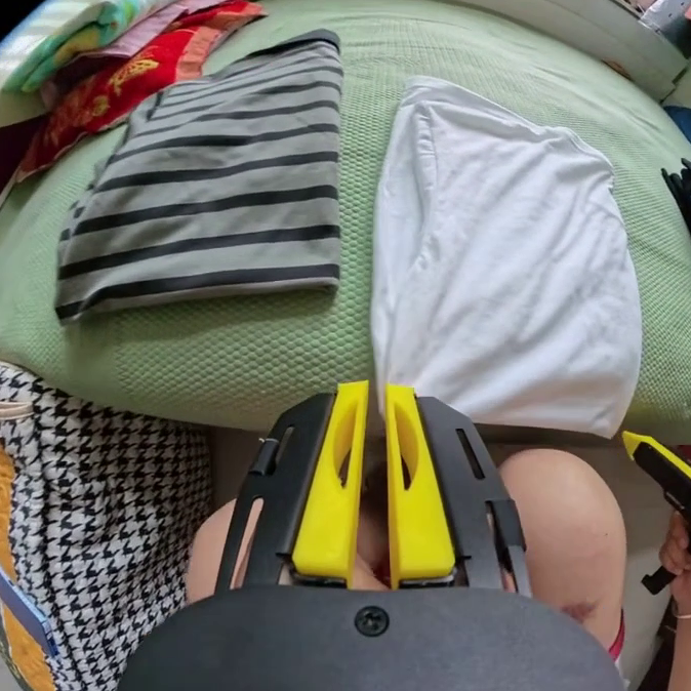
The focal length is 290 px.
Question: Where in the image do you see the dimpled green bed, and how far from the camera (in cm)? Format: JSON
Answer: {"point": [292, 364], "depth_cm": 28}

